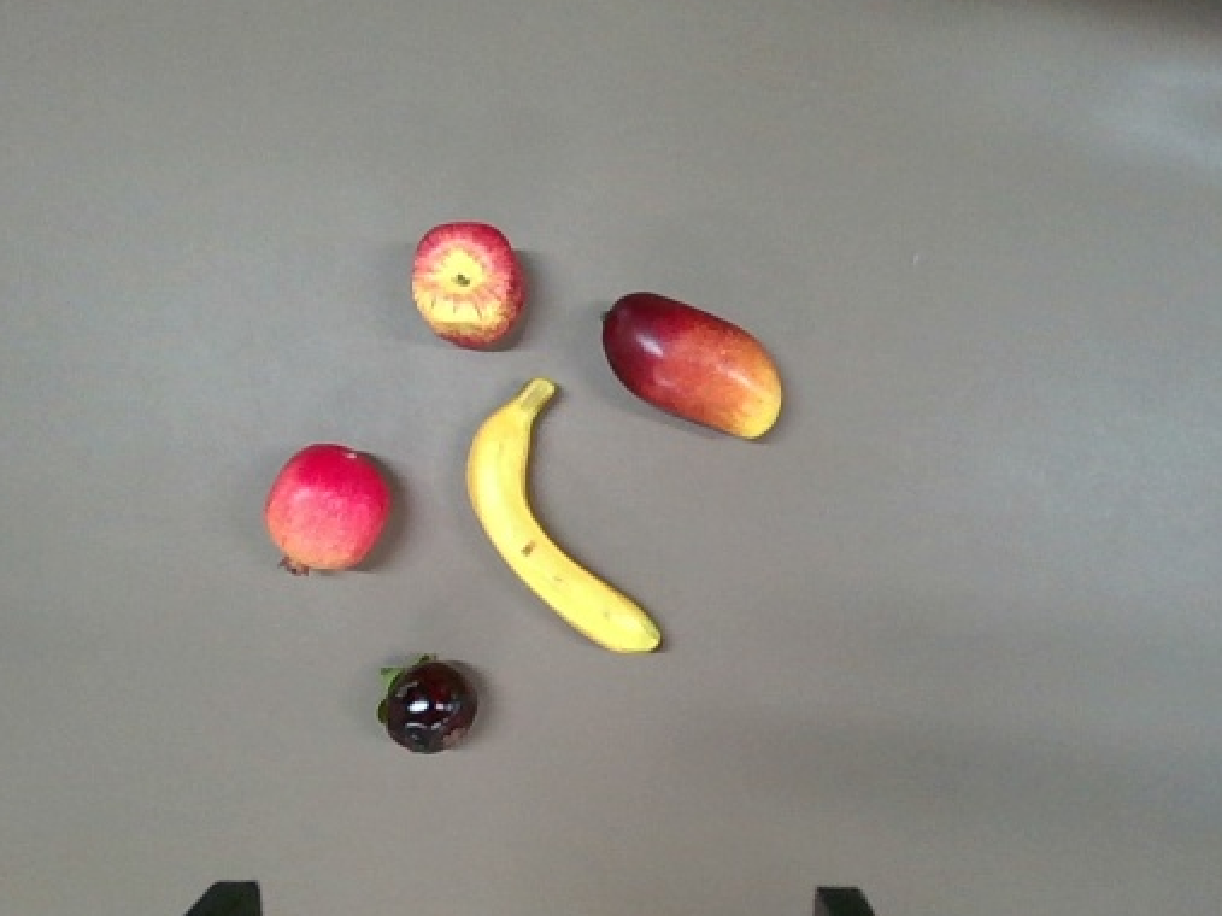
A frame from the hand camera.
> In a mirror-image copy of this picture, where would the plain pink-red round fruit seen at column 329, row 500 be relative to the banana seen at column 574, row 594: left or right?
right
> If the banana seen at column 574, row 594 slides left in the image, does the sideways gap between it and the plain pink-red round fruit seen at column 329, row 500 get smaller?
yes
